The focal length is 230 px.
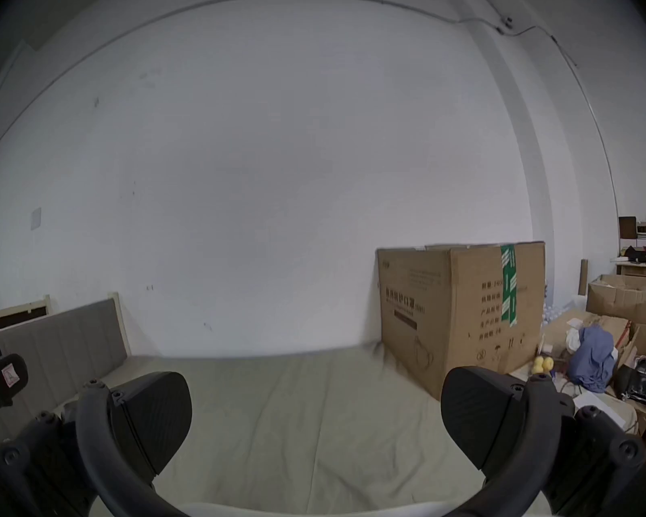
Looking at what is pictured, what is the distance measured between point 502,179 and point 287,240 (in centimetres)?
158.6

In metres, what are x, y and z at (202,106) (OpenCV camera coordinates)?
(-0.691, -0.875, 1.011)

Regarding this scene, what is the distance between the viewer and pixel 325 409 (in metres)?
0.64

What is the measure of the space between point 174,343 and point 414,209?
5.002 feet

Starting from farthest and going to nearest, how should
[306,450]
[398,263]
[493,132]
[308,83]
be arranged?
1. [493,132]
2. [308,83]
3. [398,263]
4. [306,450]

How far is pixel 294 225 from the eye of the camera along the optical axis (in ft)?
3.66

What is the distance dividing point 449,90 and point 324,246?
58.31 inches

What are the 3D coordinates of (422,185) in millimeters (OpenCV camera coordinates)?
(567, -413, 1196)

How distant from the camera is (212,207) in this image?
105.5 cm

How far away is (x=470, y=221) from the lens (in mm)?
1250

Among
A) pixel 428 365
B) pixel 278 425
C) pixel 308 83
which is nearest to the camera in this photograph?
pixel 278 425

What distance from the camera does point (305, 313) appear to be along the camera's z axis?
1134 mm

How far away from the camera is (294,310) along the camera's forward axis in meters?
1.13

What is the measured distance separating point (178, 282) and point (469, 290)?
4.156 feet

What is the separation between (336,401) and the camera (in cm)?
68.1

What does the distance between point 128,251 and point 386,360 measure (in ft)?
4.81

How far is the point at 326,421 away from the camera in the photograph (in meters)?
0.58

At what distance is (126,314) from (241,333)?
2.426 ft

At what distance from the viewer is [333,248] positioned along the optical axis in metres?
1.14

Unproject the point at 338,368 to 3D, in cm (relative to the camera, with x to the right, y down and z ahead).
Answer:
(7.0, 47.4, 92.2)

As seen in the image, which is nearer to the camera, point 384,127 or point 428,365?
point 428,365

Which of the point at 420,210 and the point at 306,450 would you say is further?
the point at 420,210

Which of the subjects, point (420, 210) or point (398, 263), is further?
point (420, 210)
